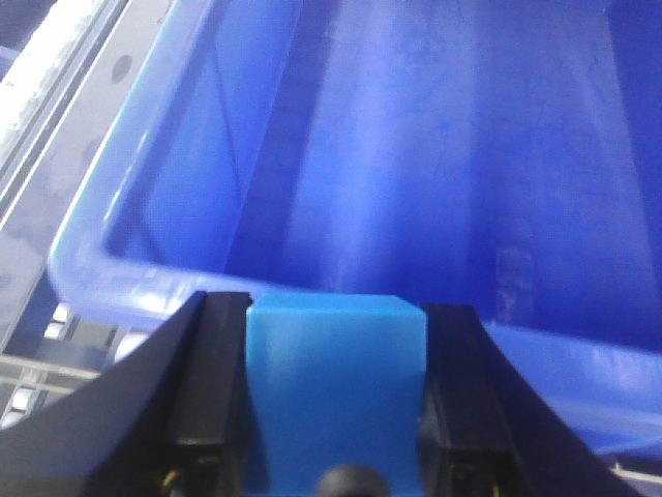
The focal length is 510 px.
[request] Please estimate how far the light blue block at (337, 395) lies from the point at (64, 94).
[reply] 40.1 centimetres.
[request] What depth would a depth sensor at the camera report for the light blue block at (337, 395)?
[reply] 9.3 centimetres.
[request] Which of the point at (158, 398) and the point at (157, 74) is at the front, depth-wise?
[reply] The point at (158, 398).
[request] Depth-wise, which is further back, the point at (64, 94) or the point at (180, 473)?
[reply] The point at (64, 94).
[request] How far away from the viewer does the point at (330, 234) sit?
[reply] 37.0 centimetres.
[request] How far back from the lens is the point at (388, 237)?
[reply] 37.4 centimetres.
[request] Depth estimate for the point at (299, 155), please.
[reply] 40.5 centimetres.
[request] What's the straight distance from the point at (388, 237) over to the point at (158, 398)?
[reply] 30.8 centimetres.
